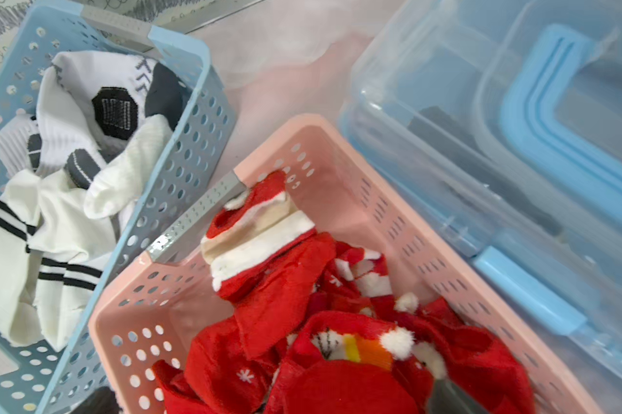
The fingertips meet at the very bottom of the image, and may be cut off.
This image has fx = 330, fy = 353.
Would the jaws have to travel up or down in the wrist-cam image to be aimed directly at the blue lid at pixel (x=563, y=134)?
up
The pink basket at pixel (x=151, y=315) left of the gripper?
Yep
Along the approach direction, how far must the gripper still advance to reach the blue lid at pixel (x=563, y=134), in cm?
7.0
Does the end effector have to travel left to line up with the blue lid at pixel (x=563, y=134)?
Nope
